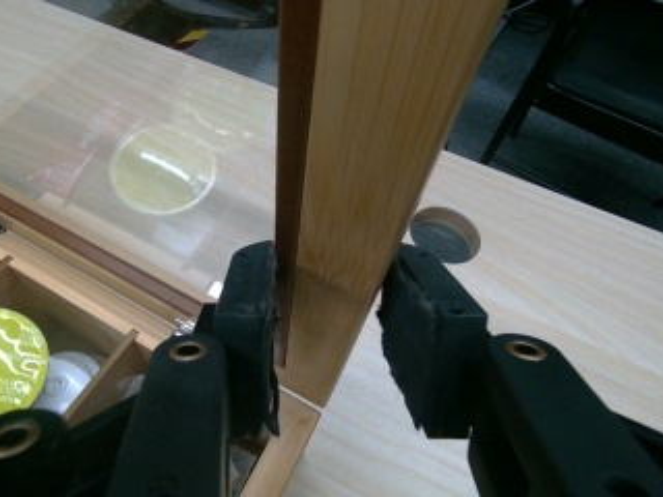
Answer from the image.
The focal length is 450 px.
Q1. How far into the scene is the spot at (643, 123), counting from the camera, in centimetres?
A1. Roughly 84.4 cm.

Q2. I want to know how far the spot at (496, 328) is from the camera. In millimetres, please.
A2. Roughly 287 mm.

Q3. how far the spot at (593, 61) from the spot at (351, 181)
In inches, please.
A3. Roughly 40.7 in.

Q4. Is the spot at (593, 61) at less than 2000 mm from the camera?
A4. Yep.

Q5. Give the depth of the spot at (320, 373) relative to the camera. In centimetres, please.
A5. Roughly 14.0 cm.

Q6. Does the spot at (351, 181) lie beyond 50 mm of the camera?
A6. Yep.

